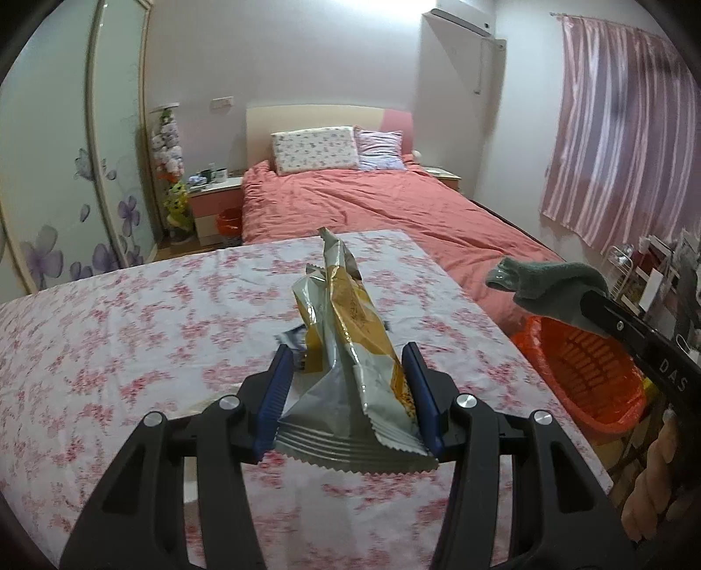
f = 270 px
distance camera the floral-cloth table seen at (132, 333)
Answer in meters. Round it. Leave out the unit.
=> 0.27
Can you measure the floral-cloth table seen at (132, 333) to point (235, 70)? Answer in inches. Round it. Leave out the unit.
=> 87
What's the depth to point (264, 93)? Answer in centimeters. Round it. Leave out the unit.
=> 167
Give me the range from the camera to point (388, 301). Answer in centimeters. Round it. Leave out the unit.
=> 36
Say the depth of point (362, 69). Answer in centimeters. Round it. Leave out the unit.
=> 178
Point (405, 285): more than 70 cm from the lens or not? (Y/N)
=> N
